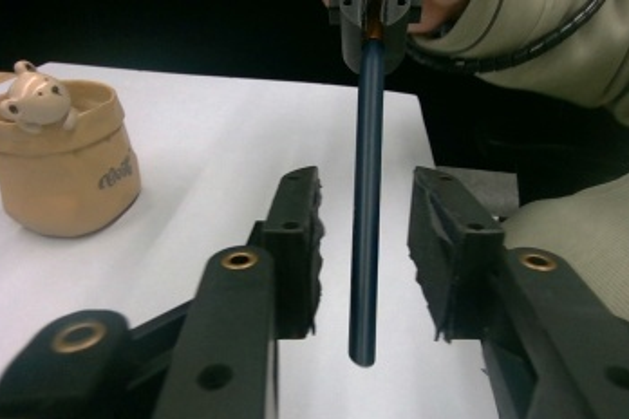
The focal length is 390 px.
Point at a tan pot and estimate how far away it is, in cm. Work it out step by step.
Location: (64, 170)
Edges: (32, 65), (88, 233)
Span in the image = sqrt((88 - 32)**2 + (233 - 65)**2) = 177 px
Actual span ~ 10.4 cm
Depth = focal length * actual span / span in the image = 390 * 10.4 / 177 = 22.9 cm
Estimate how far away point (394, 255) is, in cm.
26.8
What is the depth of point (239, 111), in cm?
44.5
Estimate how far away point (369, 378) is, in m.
0.194
